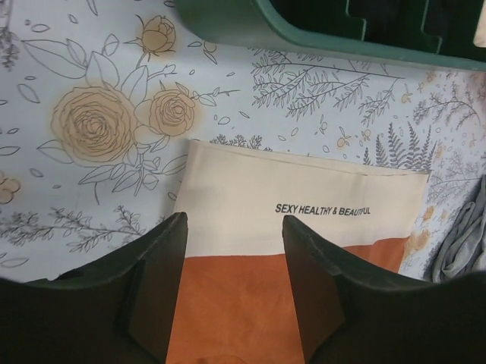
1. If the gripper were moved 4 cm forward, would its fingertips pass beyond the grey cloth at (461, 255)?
no
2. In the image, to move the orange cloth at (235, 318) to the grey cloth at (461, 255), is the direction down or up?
up
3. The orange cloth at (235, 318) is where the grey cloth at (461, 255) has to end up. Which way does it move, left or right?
left
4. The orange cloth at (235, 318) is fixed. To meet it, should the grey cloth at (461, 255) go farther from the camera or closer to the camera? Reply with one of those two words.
closer
